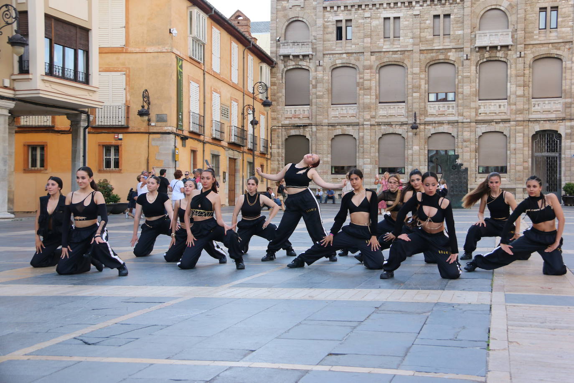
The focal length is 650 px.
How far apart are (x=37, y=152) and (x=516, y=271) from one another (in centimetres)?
2639

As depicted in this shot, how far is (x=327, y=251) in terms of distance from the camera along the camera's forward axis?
10.1 metres

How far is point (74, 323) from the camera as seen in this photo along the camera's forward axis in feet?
20.1

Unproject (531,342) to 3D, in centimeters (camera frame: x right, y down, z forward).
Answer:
(194, 120, 513)

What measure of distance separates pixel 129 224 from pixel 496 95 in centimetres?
2900

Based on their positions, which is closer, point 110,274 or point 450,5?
point 110,274

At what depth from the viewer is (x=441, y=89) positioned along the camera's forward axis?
4316 centimetres

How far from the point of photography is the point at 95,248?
9.51 metres

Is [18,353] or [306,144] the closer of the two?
[18,353]

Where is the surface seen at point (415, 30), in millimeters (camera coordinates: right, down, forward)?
(8607, -10825, 43375)

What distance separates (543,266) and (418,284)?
2357mm

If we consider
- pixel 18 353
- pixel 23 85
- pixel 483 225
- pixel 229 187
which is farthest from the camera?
pixel 229 187

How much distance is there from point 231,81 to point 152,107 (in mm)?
9136

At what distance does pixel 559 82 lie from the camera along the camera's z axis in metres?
41.5

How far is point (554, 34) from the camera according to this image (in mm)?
41469

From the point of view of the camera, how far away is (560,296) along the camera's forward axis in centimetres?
733

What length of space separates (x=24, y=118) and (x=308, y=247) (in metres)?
22.0

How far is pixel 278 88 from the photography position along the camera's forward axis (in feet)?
150

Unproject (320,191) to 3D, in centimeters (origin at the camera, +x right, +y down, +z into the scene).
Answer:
(235, 1, 4562)

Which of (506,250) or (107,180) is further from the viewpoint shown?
(107,180)

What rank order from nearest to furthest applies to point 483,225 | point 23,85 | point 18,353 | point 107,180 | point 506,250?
point 18,353 < point 506,250 < point 483,225 < point 23,85 < point 107,180

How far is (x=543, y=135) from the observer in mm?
42062

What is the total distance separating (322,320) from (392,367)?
1680mm
